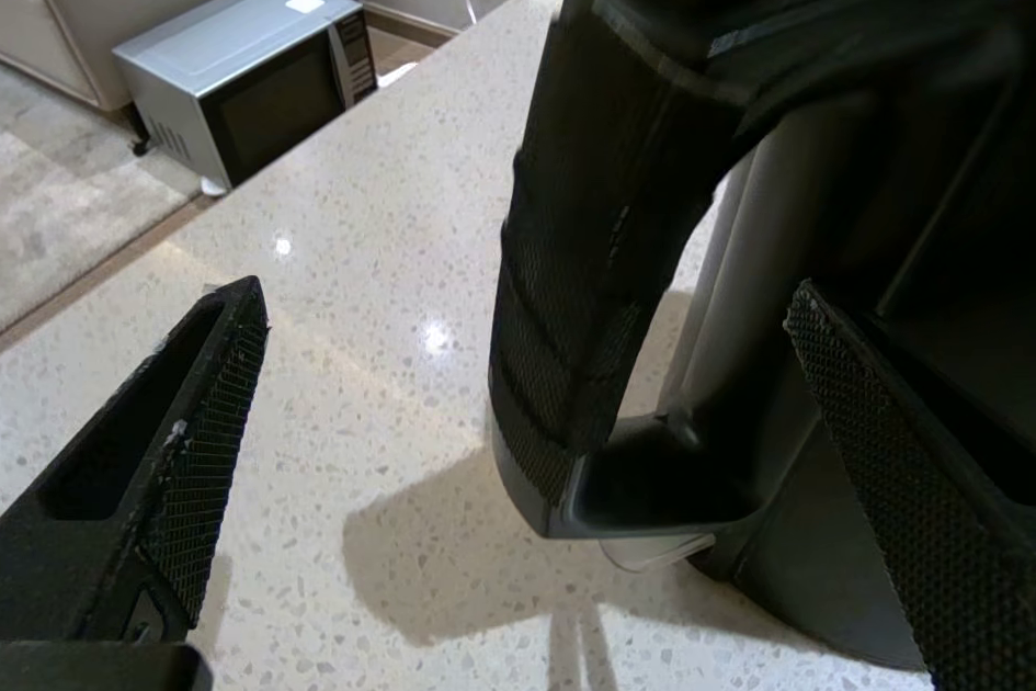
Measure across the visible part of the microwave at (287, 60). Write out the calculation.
Real span ≈ 54.6 cm
Edges: (148, 130), (364, 22)
Span in pixels = √((364 - 148)² + (130 - 22)²) = 241 px
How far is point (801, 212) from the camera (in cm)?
11.5
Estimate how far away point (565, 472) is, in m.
0.128
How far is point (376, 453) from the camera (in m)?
0.244
